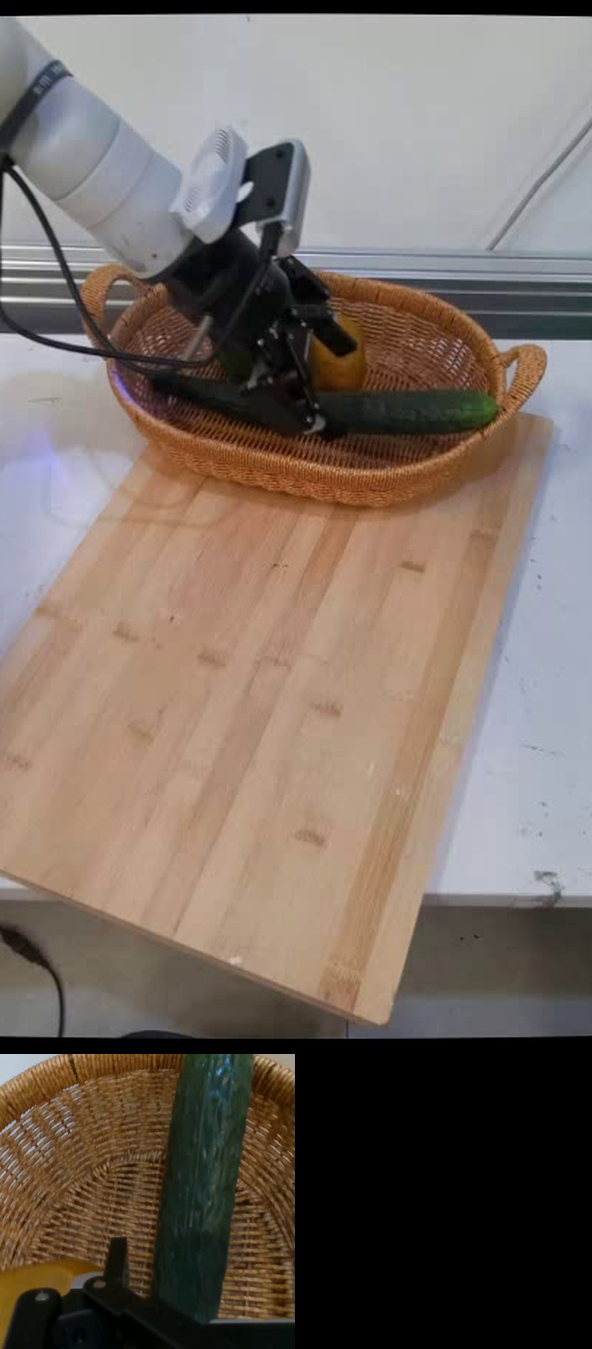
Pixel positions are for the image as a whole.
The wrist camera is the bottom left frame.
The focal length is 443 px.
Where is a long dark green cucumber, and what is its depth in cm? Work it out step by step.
Position in the image: (204, 1174)
Endpoints: (167, 1152), (240, 1162)
Size in the image = sqrt((240 - 167)**2 + (1162 - 1152)**2) = 74 px
Real size ~ 3.8 cm
Depth = focal length * real size / size in the image = 443 * 3.8 / 74 = 22.7 cm
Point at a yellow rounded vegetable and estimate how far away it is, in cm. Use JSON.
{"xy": [6, 1306], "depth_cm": 22.9}
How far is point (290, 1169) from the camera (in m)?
0.27
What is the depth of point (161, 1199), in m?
0.24
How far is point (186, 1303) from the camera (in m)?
0.22
